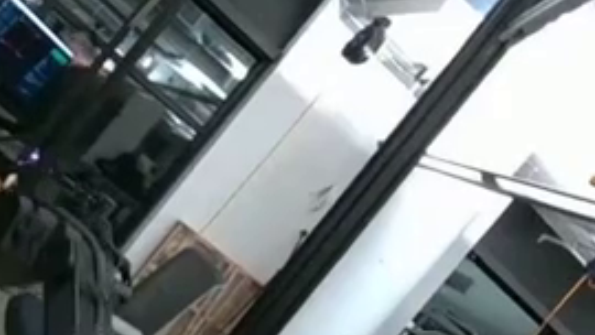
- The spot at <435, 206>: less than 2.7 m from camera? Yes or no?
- No.
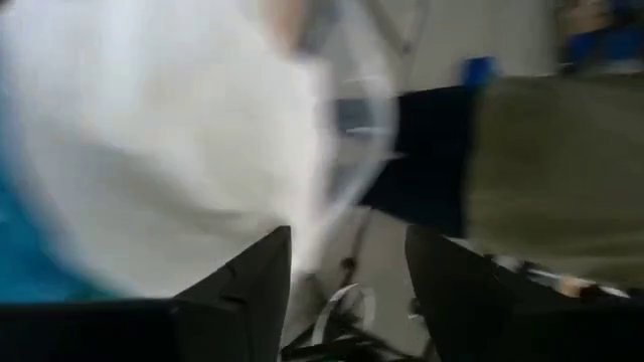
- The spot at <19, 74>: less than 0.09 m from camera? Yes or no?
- No.
